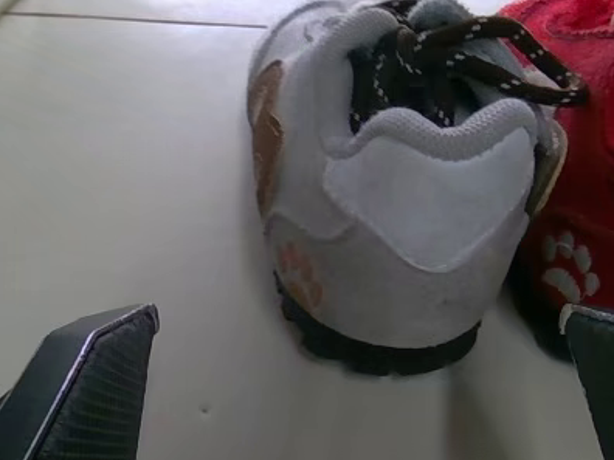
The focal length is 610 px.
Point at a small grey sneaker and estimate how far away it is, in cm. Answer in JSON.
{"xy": [410, 147], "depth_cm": 11.0}
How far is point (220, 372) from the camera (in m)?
0.145
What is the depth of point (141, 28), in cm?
26.0
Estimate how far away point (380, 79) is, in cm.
11.6
